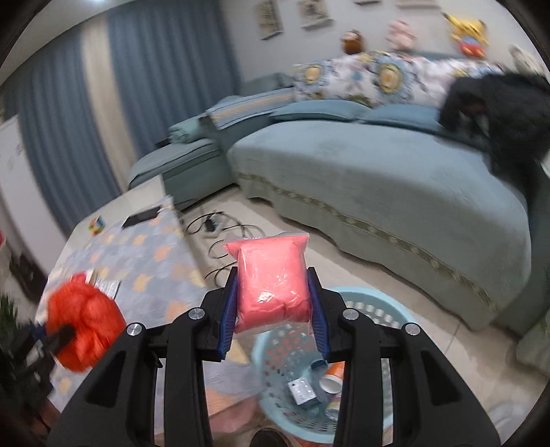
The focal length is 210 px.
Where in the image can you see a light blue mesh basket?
(402,313)

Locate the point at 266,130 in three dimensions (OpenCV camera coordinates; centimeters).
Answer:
(-5.0, -54.4, 115.4)

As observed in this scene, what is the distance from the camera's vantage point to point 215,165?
1.46m

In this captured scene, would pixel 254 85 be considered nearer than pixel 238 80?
Yes

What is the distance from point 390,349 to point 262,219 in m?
1.15

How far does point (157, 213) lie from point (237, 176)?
2.627 ft

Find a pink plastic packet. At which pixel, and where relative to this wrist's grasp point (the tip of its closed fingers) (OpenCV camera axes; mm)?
(272, 279), offset (-3, -8, -23)

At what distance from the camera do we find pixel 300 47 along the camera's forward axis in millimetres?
1348

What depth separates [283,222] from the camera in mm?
1139

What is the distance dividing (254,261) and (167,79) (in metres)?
2.60

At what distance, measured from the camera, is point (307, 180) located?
0.81m

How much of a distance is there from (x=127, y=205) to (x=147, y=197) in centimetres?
14.0

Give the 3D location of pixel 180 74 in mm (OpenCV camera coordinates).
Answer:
(-1073, -1706, 1798)

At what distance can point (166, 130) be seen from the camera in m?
2.01

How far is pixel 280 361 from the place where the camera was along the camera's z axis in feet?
1.13

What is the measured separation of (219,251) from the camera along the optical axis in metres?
1.05

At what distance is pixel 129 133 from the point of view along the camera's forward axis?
1773mm

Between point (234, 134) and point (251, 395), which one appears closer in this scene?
point (251, 395)

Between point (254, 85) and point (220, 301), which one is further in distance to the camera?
point (254, 85)
